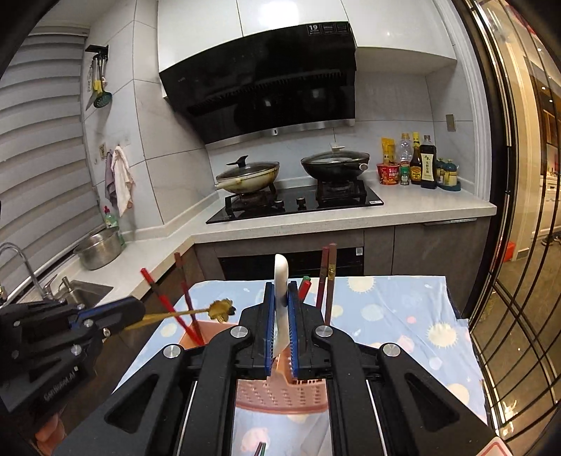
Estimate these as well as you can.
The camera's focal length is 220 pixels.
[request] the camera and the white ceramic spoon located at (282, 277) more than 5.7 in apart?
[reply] No
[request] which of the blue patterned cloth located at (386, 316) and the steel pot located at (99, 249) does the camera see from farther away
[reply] The steel pot sits farther back.
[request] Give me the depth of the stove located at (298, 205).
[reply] Roughly 36.1 in from the viewpoint.
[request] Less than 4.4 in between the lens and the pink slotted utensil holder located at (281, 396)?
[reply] No
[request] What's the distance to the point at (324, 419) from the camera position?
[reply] The depth is 8.9 in.
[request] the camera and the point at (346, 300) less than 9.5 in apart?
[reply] No
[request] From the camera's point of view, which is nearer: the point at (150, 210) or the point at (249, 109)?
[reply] The point at (150, 210) is in front.
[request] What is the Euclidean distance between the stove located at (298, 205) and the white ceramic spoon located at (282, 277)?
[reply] About 32.3 in, straight-line.
